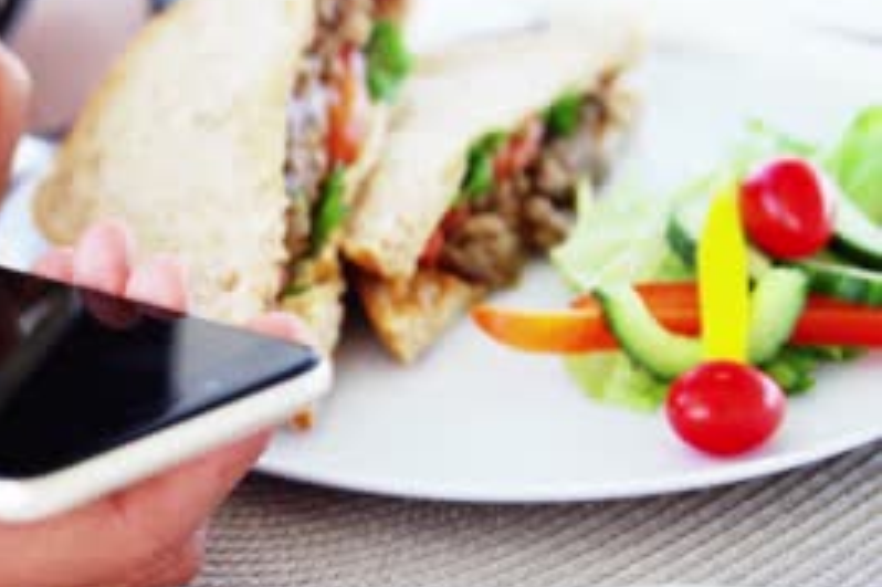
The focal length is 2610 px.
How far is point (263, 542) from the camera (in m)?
0.590
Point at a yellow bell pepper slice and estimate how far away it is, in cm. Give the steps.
Pixel: (724, 280)
Opposite edges: (724, 190), (724, 359)
Size in pixels = 359 - 190 = 169 px
True size ~ 4.2 cm
Depth = focal length * true size / size in pixels = 2610 * 4.2 / 169 = 64.9 cm
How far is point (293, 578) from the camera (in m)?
0.574
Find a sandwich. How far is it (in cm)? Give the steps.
Pixel: (485, 170)
Opposite edges: (369, 320), (601, 21)
Size in pixels = sqrt((601 - 369)**2 + (320 - 21)**2) = 378 px
True size ~ 11.0 cm
Depth = focal length * true size / size in pixels = 2610 * 11.0 / 378 = 76.0 cm
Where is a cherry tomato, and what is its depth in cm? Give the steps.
Pixel: (724, 409)
Opposite edges: (668, 409), (784, 409)
Size in pixels = 784 - 668 = 116 px
True size ~ 2.6 cm
Depth = focal length * true size / size in pixels = 2610 * 2.6 / 116 = 58.5 cm
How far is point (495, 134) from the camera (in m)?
0.755
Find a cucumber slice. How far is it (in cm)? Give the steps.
Pixel: (691, 349)
Opposite edges: (615, 336), (804, 310)
Size in pixels = sqrt((804 - 615)**2 + (336 - 310)**2) = 191 px
True size ~ 4.7 cm
Depth = focal length * true size / size in pixels = 2610 * 4.7 / 191 = 64.2 cm
